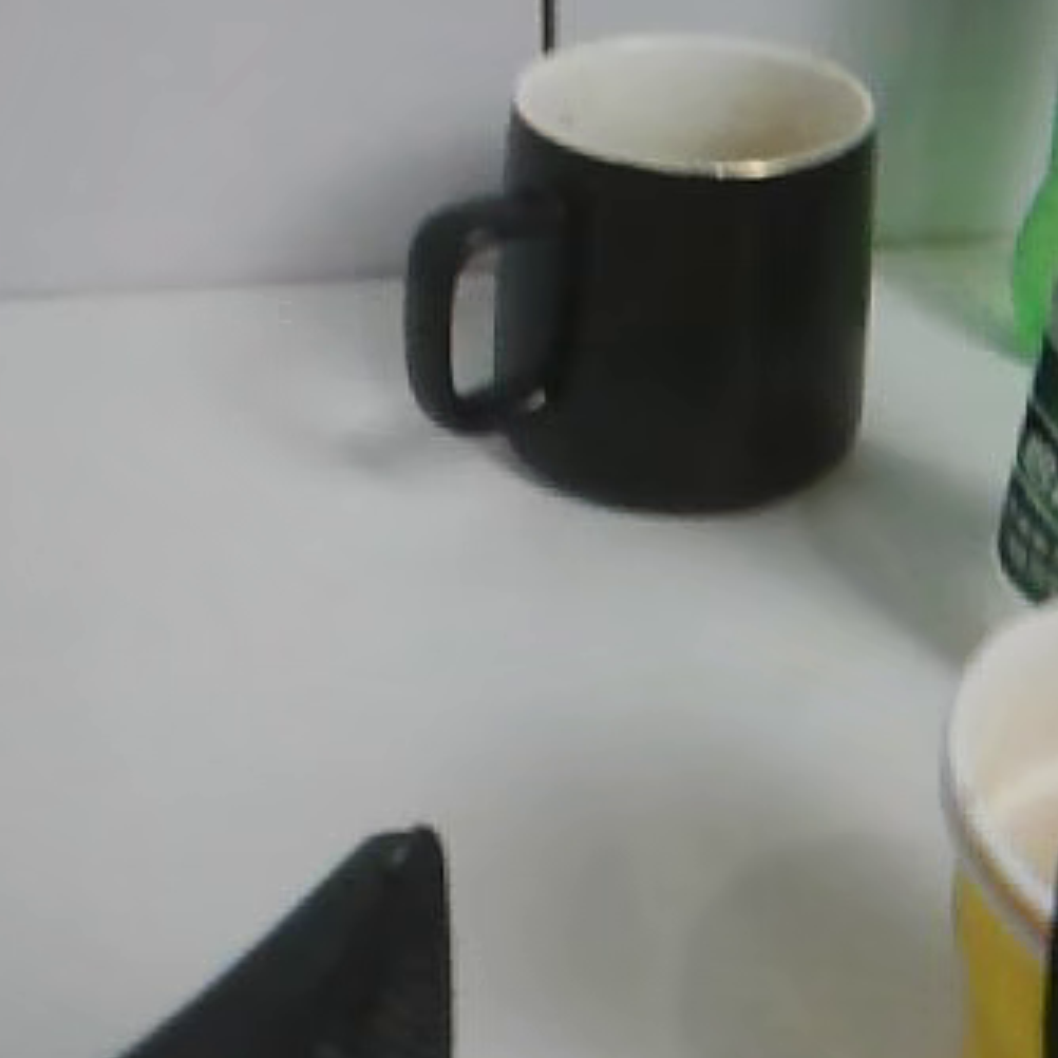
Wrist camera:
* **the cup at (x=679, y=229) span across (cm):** 10.5
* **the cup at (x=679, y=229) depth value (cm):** 31.8
